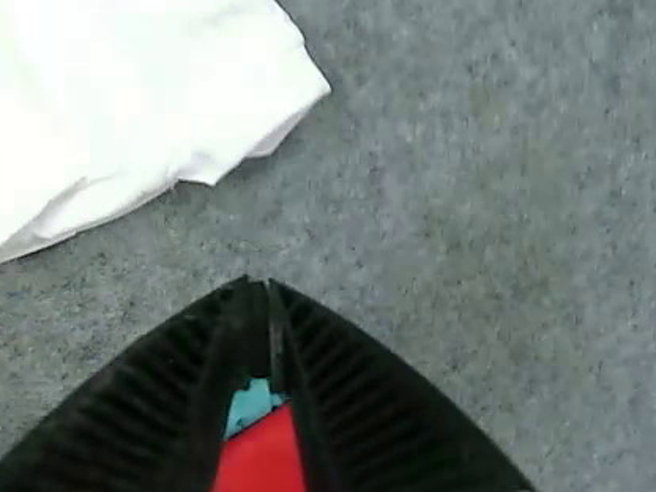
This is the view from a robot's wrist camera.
How far is the spot at pixel column 376, row 193 away from the spot at pixel column 365, row 67 (cm)? Answer in JSON.
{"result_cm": 5.2}
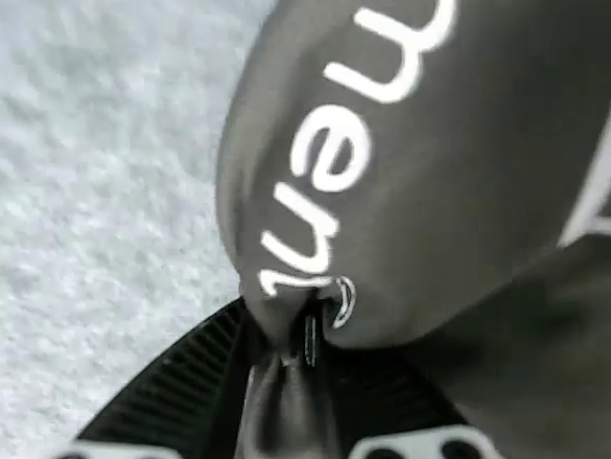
How far is the spot at pixel column 370, row 419 away from the spot at pixel column 222, row 414 (cm)? Answer in JSON.
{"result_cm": 2.8}
